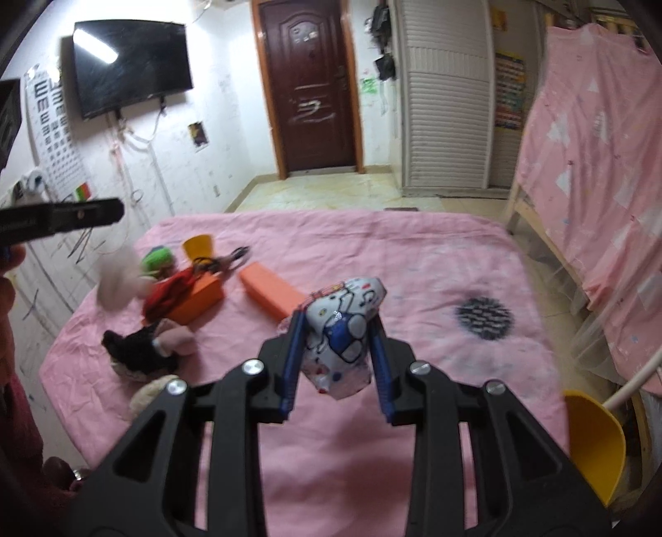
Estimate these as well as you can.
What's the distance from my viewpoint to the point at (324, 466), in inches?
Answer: 4.4
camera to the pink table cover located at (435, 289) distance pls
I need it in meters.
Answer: 0.218
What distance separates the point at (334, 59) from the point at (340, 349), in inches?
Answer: 104.7
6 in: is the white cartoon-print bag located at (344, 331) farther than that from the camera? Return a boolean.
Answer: false
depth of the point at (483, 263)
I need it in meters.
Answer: 0.234
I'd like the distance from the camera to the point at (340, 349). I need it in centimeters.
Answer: 10.0
